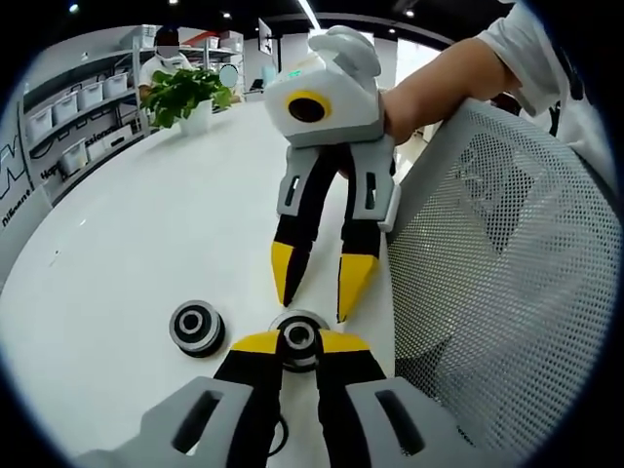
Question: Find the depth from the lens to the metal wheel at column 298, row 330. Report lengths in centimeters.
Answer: 12.5 centimeters

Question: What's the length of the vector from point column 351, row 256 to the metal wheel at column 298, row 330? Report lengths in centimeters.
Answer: 5.8 centimeters

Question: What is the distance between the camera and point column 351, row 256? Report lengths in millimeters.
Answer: 126 millimeters

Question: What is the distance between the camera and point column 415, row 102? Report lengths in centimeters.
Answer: 16.1 centimeters

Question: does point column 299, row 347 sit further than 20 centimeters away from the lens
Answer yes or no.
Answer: no

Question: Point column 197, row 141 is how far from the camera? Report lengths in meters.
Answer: 0.539 meters

